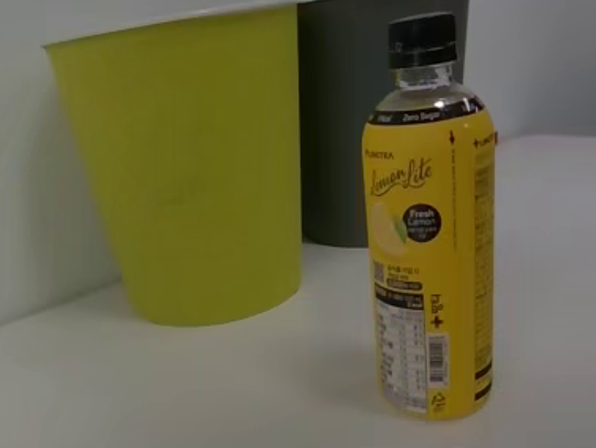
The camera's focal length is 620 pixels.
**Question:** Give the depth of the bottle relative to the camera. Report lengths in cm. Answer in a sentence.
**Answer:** The distance from the camera to the bottle is 30 centimetres.

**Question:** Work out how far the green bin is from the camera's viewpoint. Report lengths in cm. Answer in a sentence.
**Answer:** From where the picture was taken, the green bin is about 45 centimetres away.

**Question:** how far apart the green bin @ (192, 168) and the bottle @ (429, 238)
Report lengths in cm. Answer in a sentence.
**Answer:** The green bin and the bottle sit about 20 centimetres from each other.

